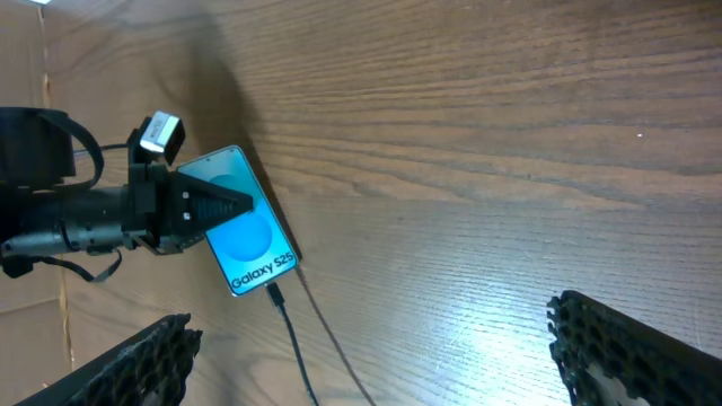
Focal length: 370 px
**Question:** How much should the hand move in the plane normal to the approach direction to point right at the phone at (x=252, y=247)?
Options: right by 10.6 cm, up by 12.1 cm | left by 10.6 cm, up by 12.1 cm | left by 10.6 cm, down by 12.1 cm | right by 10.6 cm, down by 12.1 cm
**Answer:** left by 10.6 cm, down by 12.1 cm

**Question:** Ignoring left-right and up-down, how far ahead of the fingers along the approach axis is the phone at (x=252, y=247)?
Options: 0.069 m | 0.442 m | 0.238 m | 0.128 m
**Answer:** 0.238 m

